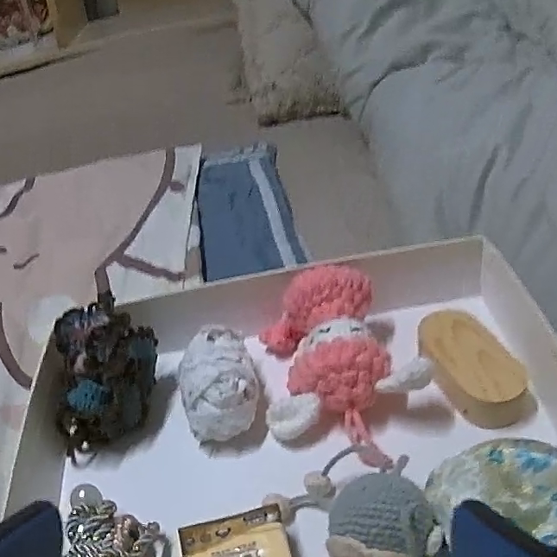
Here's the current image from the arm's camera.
If the pink crochet doll were pushed sideways until it fit snugly against the pale blue yarn ball, which way would it travel in the photo, left or right?
Answer:
left
With x increasing to the right across the image, is the x-coordinate of the blue floral pouch greater than that of the grey crochet whale?
Answer:
yes
Looking from the camera, should the label 'the pink crochet doll is on the right of the pale blue yarn ball' be rejected?
Answer:
no
Would shifting the blue floral pouch a little to the right in the picture bring it closer to the grey crochet whale there?
Answer:
no
